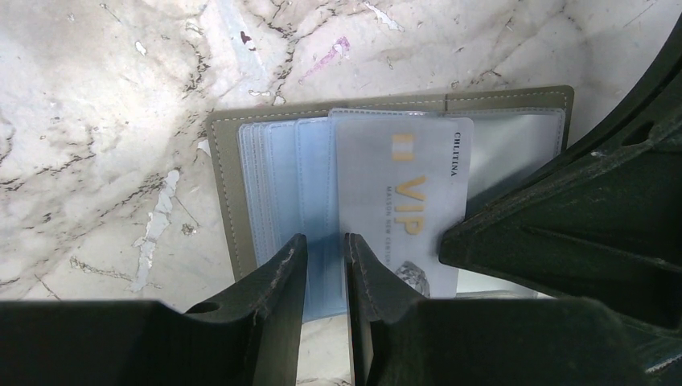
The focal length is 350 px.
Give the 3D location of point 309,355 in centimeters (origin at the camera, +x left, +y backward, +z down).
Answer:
(1.9, -18.6, 8.5)

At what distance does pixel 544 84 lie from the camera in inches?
6.50

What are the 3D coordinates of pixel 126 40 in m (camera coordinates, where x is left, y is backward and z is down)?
(0.082, -0.130, -0.059)

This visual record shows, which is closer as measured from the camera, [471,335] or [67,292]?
[471,335]

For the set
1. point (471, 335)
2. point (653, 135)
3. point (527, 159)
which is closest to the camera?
point (471, 335)

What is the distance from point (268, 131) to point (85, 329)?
0.116 m

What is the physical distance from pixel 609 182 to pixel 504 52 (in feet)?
0.254

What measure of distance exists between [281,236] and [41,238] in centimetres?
10.0

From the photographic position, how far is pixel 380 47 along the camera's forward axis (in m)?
0.147

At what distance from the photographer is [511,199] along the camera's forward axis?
0.131m

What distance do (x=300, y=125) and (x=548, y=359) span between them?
4.79 inches

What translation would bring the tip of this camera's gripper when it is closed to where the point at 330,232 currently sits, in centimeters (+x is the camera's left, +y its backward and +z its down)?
(-0.1, -0.4, -0.3)

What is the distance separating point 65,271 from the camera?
0.150 metres

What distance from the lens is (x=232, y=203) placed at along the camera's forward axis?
0.505 feet

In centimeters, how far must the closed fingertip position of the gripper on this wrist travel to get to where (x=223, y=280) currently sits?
5.6

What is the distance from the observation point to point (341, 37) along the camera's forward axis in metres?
0.143

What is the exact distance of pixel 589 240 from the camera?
120 mm

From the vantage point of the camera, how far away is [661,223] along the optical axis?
109 millimetres

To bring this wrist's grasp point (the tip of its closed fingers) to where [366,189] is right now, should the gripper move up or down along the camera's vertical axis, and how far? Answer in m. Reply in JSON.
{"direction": "up", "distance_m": 0.022}

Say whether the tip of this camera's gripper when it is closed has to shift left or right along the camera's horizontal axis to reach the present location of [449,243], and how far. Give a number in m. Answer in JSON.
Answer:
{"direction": "right", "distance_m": 0.052}

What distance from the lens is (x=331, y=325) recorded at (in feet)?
0.600

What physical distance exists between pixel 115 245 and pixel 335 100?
115mm

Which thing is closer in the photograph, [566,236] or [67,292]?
[566,236]

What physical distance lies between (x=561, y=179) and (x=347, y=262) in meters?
0.080

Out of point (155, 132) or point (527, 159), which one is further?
point (527, 159)

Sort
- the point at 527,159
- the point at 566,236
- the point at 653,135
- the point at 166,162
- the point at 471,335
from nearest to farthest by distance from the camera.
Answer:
the point at 471,335, the point at 653,135, the point at 566,236, the point at 166,162, the point at 527,159

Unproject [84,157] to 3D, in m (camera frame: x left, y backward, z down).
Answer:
(0.104, -0.138, -0.016)
